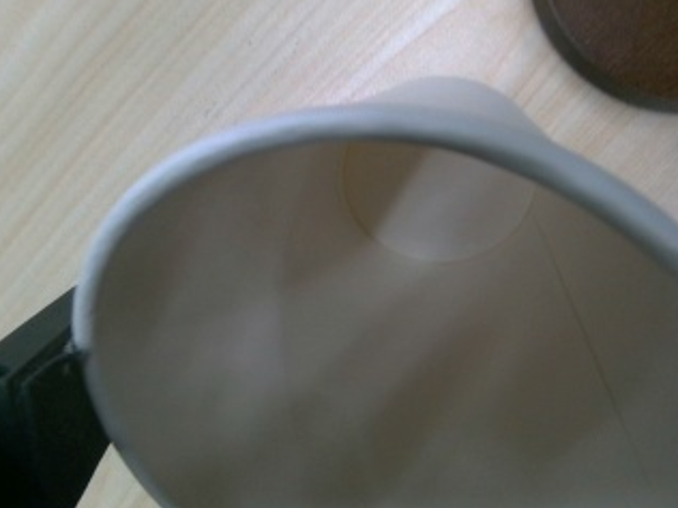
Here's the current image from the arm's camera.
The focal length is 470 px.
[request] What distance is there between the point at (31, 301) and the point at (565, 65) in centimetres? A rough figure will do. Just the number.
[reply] 22
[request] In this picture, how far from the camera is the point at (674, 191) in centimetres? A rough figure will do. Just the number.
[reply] 16
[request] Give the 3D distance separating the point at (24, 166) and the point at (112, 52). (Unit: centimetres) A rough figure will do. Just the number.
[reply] 6
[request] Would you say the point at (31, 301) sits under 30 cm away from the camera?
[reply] yep
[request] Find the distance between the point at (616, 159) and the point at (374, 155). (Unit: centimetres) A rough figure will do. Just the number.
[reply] 8
